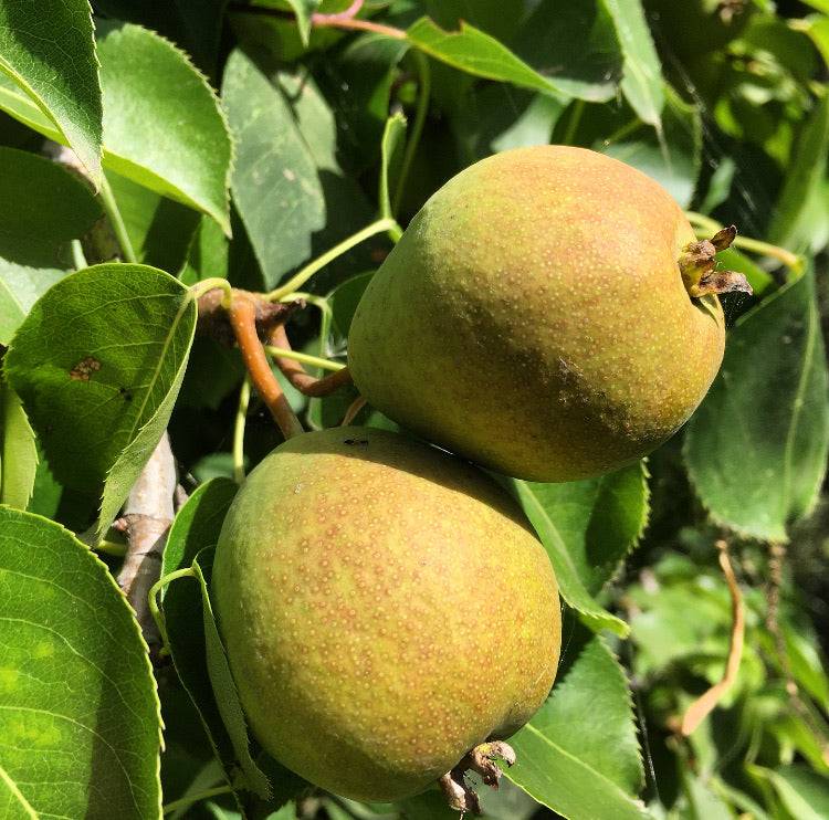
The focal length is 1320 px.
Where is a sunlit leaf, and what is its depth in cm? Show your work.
Pixel: (271, 170)
Edges: (240, 51), (291, 267)
Size in pixels = sqrt((291 - 240)^2 + (267 - 51)^2) = 222 px
Actual size ≈ 5.2 cm
Depth = focal length * actual size / size in pixels = 1320 * 5.2 / 222 = 30.9 cm
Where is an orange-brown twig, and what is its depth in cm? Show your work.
Pixel: (733, 653)
Edges: (686, 735), (726, 545)
Size in pixels = sqrt((726 - 686)^2 + (735 - 545)^2) = 194 px
Actual size ≈ 4.2 cm
Depth = focal length * actual size / size in pixels = 1320 * 4.2 / 194 = 28.6 cm
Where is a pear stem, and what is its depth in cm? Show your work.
Pixel: (261, 365)
Edges: (233, 293), (291, 438)
Size in pixels = sqrt((291 - 233)^2 + (438 - 293)^2) = 156 px
Actual size ≈ 3.2 cm
Depth = focal length * actual size / size in pixels = 1320 * 3.2 / 156 = 27.1 cm
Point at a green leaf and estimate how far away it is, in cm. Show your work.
Pixel: (190, 600)
Edges: (195, 490), (228, 773)
Size in pixels = sqrt((228 - 195)^2 + (773 - 490)^2) = 285 px
Actual size ≈ 5.4 cm
Depth = focal length * actual size / size in pixels = 1320 * 5.4 / 285 = 25.0 cm
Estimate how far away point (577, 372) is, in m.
0.229
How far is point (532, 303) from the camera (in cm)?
22.8
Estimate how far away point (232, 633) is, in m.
0.231
